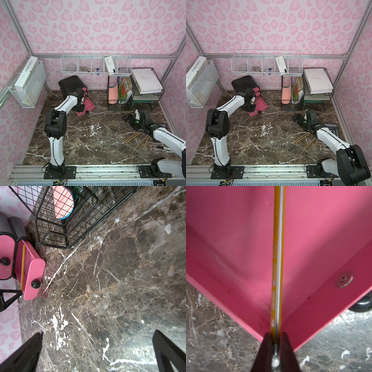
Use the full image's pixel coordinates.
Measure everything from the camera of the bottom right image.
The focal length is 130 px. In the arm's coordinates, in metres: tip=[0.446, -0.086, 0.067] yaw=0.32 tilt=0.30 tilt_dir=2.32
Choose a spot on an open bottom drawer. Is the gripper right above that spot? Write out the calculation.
Open bottom drawer: at (344, 211)
Going straight down, the gripper lands at: (280, 308)
Gap right in the picture ≈ 0.054 m
Gap up in the picture ≈ 0.089 m
Picture right, in the arm's axes = (cos(yaw), sin(yaw)) = (cos(0.32), sin(0.32)) = (0.949, 0.315)
Picture up, in the arm's axes = (-sin(yaw), cos(yaw)) = (-0.315, 0.949)
Move = gap right × picture right + gap up × picture up = 0.054 × (0.949, 0.315) + 0.089 × (-0.315, 0.949) = (0.023, 0.101) m
Goal = tip + move = (0.446, -0.086) + (0.023, 0.101) = (0.469, 0.015) m
Length of the move = √(0.023² + 0.101²) = 0.104 m
Lined up (within 0.02 m)? 0.104 ≥ 0.02, so no
